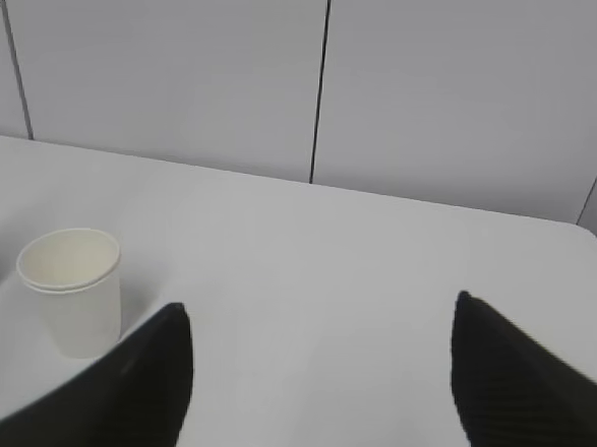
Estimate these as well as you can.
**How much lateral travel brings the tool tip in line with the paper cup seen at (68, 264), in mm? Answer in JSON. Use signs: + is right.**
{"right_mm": -207}

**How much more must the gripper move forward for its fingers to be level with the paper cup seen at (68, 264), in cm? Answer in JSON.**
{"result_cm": 27.4}

